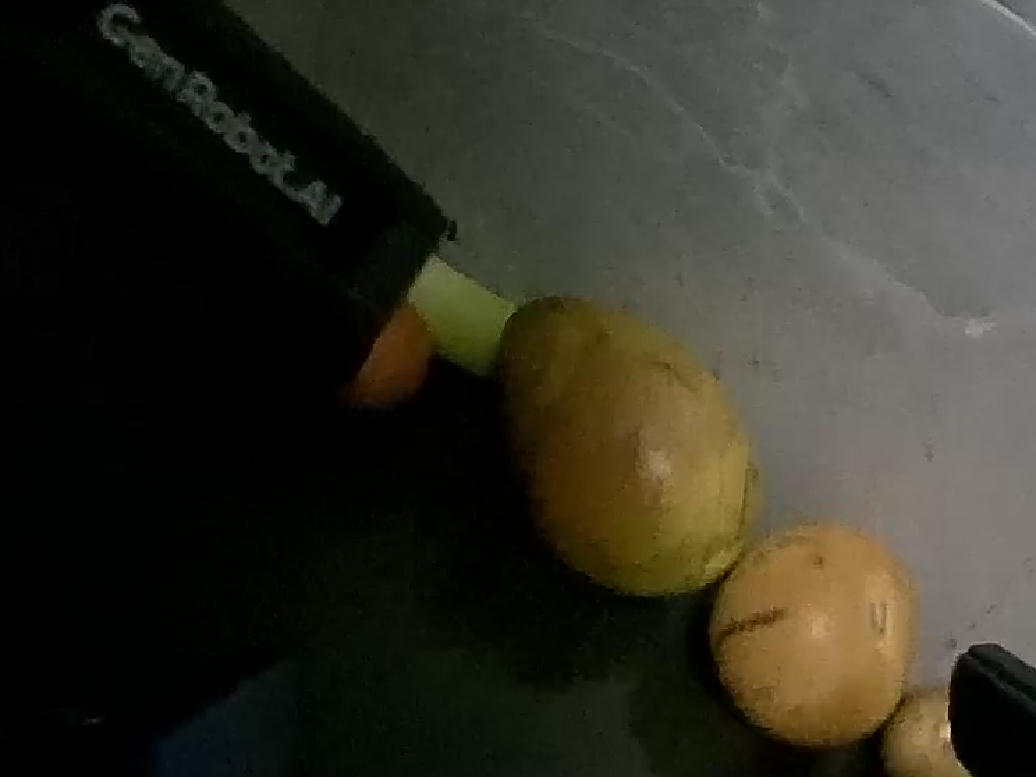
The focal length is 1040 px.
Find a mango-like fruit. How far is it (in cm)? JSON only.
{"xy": [623, 442], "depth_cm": 19.6}
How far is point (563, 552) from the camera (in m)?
0.205
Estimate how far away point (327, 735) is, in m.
0.176
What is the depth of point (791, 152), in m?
0.196
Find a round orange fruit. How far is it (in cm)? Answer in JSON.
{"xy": [812, 632], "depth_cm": 19.4}
